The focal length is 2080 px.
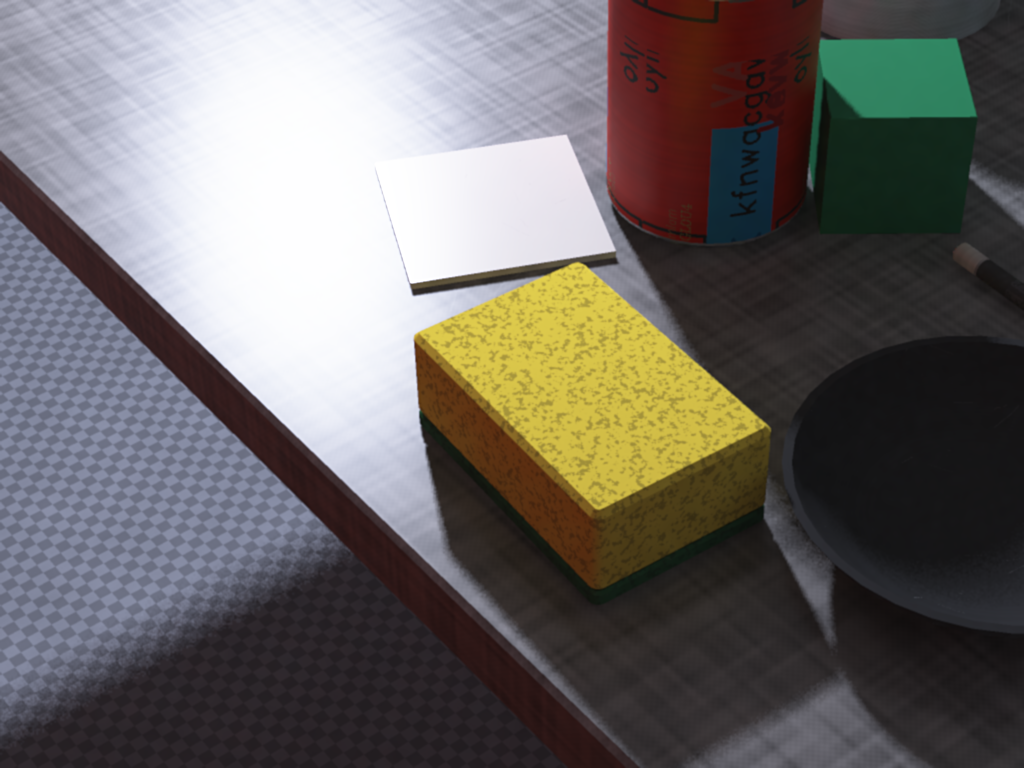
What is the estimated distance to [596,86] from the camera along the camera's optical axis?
32.77 inches

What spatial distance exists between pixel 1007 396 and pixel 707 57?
0.489ft

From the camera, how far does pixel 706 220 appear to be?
739 mm

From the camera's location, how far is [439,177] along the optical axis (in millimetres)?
784

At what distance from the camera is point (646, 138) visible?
727mm

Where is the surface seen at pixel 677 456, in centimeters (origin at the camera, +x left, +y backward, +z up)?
(-4.9, -61.5, -2.1)

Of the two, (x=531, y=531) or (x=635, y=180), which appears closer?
(x=531, y=531)

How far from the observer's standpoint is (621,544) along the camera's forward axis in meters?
0.611

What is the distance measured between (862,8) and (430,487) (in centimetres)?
30.5

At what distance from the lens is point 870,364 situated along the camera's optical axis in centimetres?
66.6

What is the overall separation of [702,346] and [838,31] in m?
0.205

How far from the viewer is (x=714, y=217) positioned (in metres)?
0.738

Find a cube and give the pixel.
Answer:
(891, 136)

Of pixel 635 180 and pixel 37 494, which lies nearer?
pixel 635 180

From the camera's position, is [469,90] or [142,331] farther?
[469,90]

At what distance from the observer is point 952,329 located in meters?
0.716

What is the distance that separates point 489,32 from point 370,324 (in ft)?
0.628

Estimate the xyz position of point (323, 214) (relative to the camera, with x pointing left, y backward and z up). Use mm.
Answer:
(70, -773, 63)
